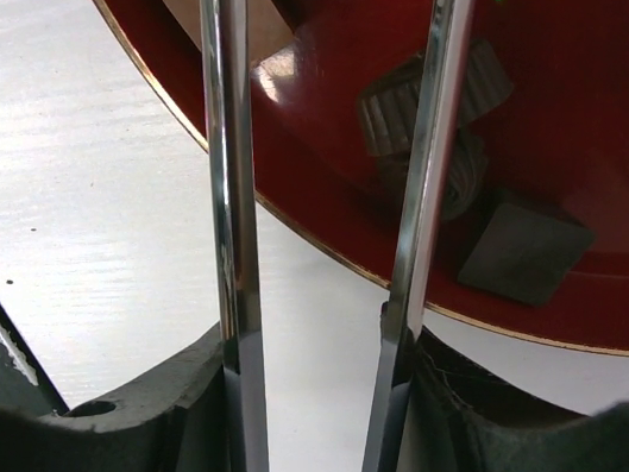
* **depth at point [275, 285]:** 17.9 centimeters
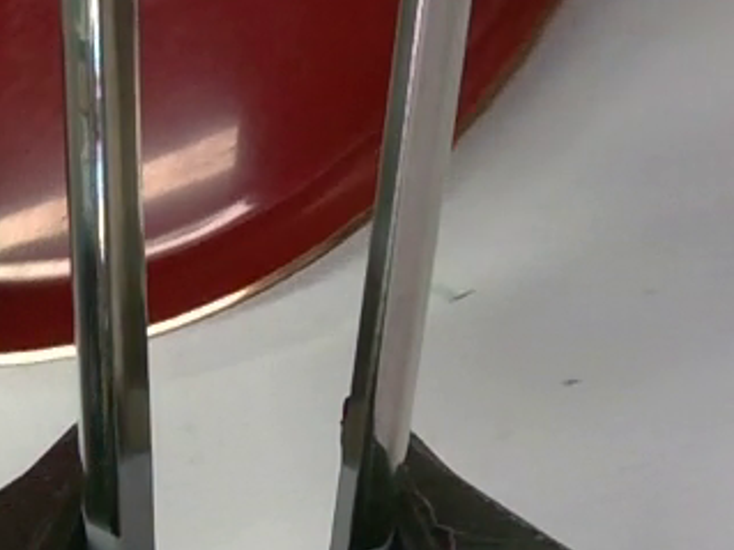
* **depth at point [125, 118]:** 8.9 centimeters
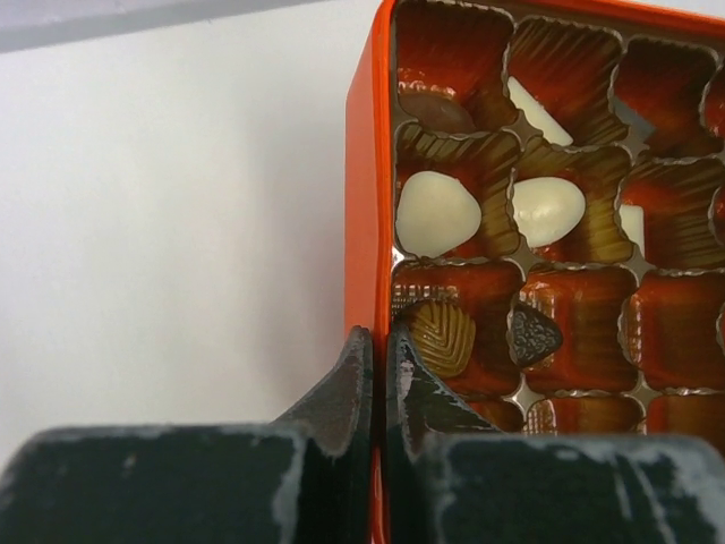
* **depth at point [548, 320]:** 17.8 centimeters
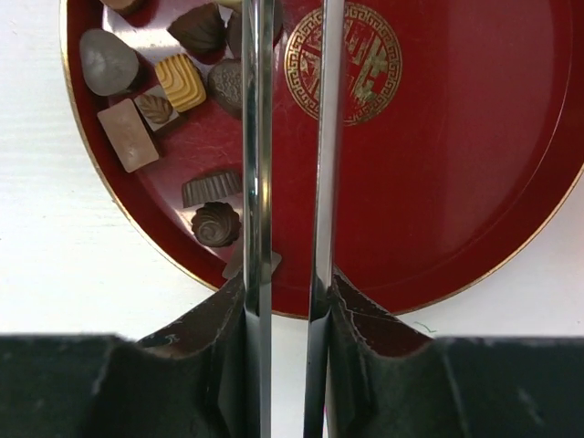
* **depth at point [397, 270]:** 25.6 centimeters
